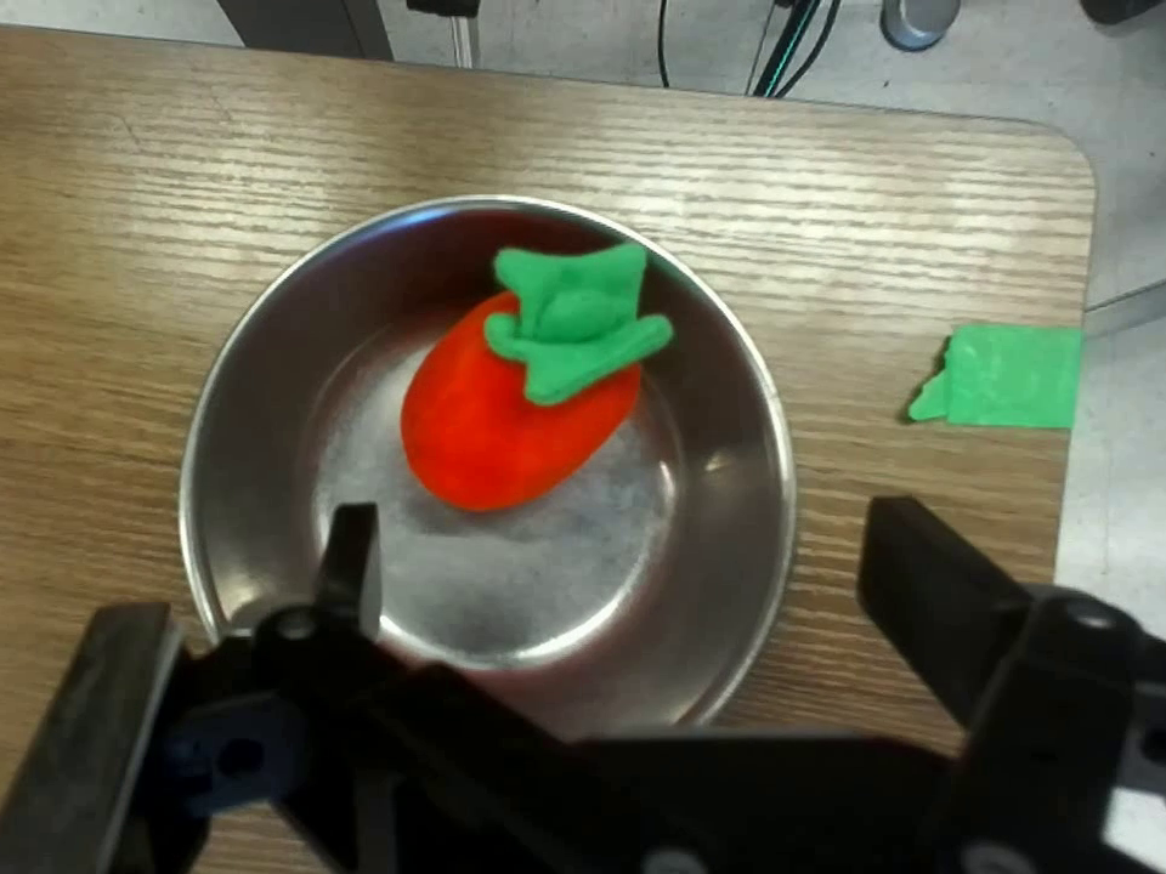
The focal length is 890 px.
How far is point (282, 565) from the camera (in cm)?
20.7
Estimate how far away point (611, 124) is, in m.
0.226
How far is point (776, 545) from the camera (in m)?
0.175
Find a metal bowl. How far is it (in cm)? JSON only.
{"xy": [592, 596], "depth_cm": 21.9}
